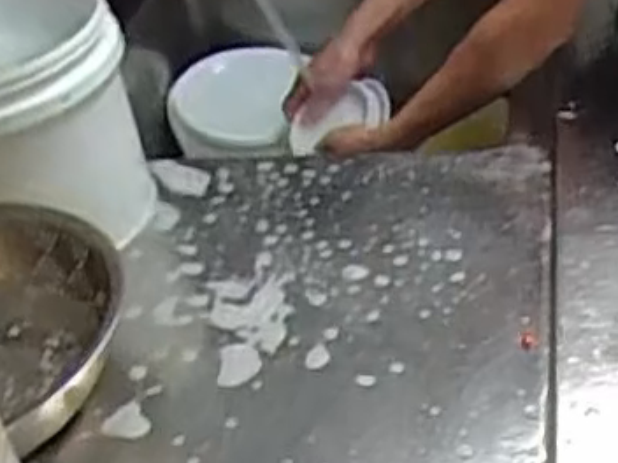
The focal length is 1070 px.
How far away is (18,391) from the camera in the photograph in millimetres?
894

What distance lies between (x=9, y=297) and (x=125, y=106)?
206 millimetres

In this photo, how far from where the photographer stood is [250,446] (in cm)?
81.8

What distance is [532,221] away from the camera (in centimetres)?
97.7

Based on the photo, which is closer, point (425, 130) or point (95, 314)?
point (95, 314)

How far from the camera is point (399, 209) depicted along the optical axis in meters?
1.017

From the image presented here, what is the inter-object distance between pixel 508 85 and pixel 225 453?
55.1 cm

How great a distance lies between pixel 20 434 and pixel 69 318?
4.94 inches

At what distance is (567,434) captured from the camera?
743 millimetres

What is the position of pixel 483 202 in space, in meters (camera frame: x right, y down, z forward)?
(0.167, -0.028, 1.014)

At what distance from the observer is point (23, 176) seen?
982mm

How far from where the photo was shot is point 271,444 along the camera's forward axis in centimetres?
81.4

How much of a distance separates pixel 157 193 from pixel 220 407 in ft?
1.015

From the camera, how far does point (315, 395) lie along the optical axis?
846 mm

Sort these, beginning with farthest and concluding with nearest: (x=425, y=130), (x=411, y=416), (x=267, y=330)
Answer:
(x=425, y=130), (x=267, y=330), (x=411, y=416)

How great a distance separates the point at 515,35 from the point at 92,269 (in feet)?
1.546

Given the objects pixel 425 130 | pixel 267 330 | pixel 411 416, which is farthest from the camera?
pixel 425 130

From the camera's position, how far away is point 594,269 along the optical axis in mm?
877

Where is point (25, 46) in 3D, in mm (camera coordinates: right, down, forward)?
(-263, -174, 1080)

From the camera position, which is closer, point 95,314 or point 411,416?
point 411,416

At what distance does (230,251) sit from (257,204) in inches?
3.14

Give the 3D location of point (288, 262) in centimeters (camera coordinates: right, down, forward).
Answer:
(-1.6, 2.8, 98.4)

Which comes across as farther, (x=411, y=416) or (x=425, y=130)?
(x=425, y=130)
